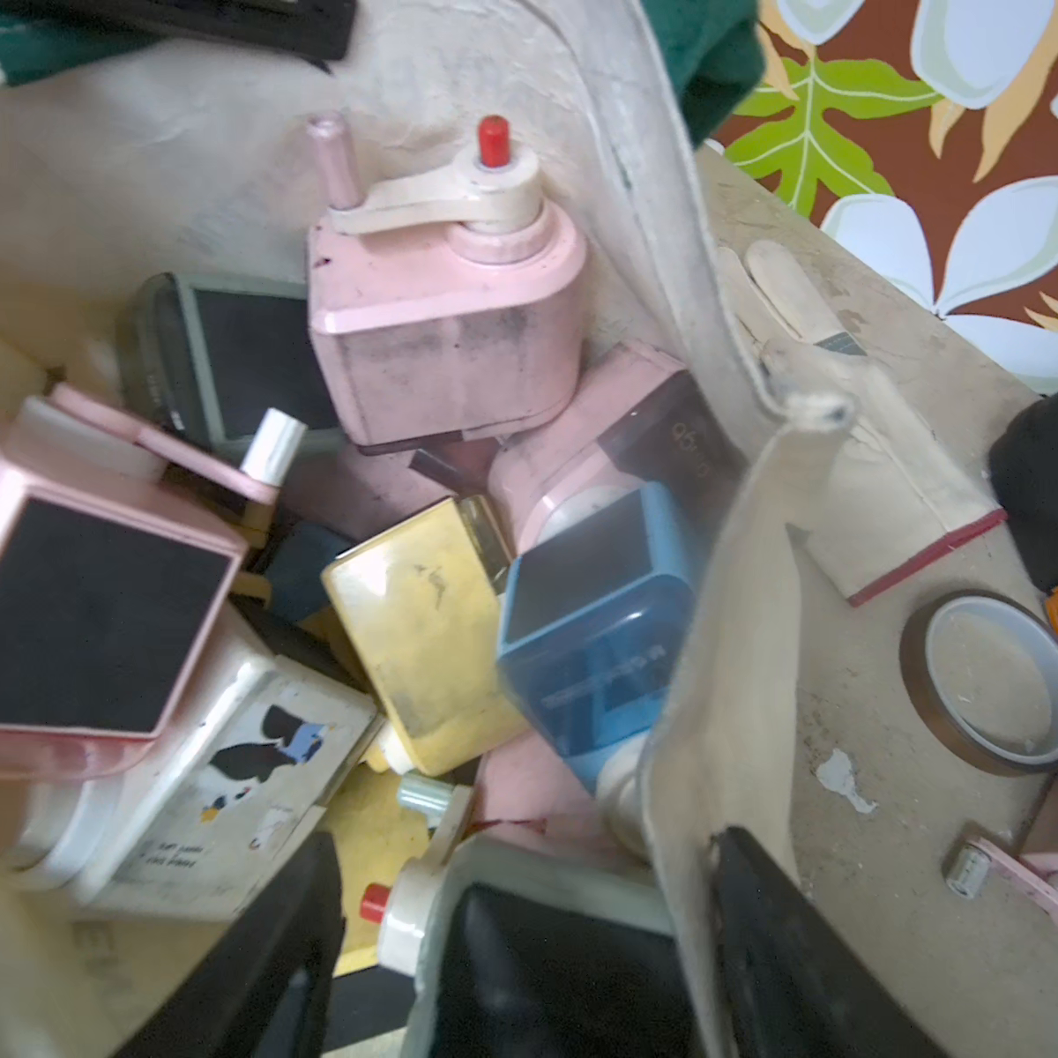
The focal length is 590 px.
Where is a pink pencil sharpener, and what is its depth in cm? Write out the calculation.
Position in the image: (448, 258)
Edge pixels: (309, 284), (580, 284)
Apparent size = 580 − 309 = 271 px
True size ≈ 7.9 cm
Distance = focal length × true size / apparent size = 590 × 7.9 / 271 = 17.2 cm
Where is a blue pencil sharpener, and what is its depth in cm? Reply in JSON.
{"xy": [600, 592], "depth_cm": 15.0}
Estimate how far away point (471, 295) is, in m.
0.171
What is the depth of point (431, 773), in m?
0.206
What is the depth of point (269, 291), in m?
0.189
